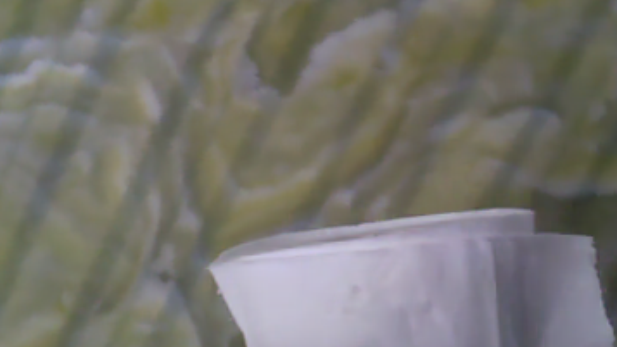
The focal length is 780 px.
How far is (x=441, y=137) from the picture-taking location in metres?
0.353

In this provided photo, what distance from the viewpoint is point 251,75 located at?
36.2 centimetres

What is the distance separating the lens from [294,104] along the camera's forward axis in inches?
14.21

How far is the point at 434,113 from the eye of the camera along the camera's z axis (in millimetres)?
352

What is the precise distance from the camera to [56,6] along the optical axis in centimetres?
36.6

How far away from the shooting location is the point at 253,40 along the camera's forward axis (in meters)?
0.358

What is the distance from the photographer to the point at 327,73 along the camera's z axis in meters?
0.355

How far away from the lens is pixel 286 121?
363 mm
